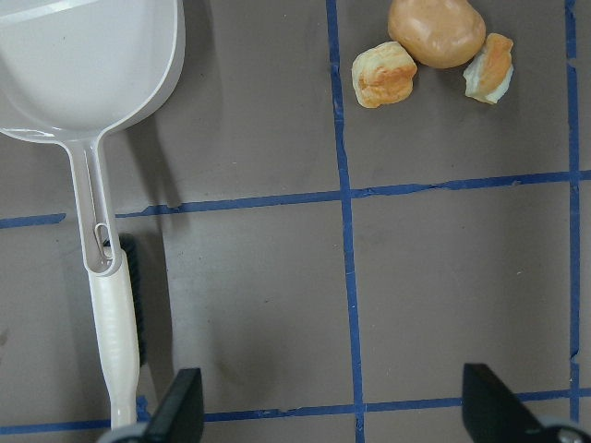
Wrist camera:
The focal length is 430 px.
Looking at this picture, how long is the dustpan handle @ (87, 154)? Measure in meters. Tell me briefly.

At full length, the dustpan handle @ (87, 154) measures close to 0.13 metres.

